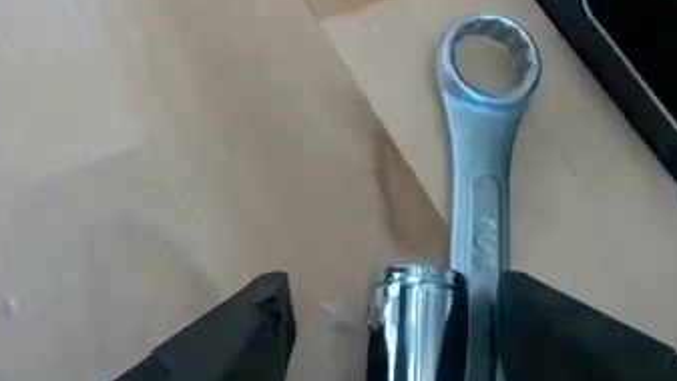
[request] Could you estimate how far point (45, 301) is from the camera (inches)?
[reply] 4.1 inches.
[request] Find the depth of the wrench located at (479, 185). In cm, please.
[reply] 12.5 centimetres.
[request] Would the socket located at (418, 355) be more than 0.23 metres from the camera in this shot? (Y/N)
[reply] N.
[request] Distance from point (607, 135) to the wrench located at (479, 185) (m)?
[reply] 0.037 metres.
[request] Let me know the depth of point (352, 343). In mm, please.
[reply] 112 millimetres.
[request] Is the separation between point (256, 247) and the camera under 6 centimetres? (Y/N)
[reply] N.
